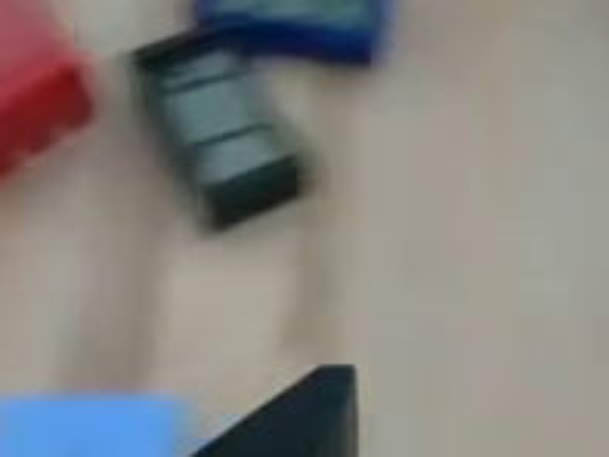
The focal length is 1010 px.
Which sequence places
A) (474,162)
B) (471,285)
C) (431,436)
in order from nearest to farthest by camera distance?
(431,436) < (471,285) < (474,162)

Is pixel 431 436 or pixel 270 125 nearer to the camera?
pixel 431 436

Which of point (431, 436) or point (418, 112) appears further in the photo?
point (418, 112)

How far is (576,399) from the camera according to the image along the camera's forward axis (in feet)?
0.856

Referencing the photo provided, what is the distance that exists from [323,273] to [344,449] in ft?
0.623

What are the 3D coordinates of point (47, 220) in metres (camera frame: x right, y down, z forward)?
(-0.071, -0.002, 0.295)

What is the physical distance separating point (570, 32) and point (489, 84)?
37mm

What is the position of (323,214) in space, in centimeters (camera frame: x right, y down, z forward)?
(0.6, -0.4, 29.3)

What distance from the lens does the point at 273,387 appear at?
267 millimetres

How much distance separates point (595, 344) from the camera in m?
0.269

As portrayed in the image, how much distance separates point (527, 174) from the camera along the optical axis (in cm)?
29.8

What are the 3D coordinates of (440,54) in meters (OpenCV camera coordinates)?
(0.045, -0.057, 0.323)

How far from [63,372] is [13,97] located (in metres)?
0.077

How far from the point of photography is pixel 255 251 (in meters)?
0.288

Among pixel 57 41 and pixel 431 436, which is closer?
pixel 431 436

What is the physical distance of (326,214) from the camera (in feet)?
0.962

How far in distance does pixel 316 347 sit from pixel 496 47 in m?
0.121

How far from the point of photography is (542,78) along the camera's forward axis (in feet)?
1.040

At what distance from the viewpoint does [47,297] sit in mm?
283

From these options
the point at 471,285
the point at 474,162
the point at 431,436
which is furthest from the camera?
the point at 474,162

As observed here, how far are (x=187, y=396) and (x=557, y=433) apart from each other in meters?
0.097

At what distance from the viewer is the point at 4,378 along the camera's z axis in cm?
27.1

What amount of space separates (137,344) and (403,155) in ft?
0.312
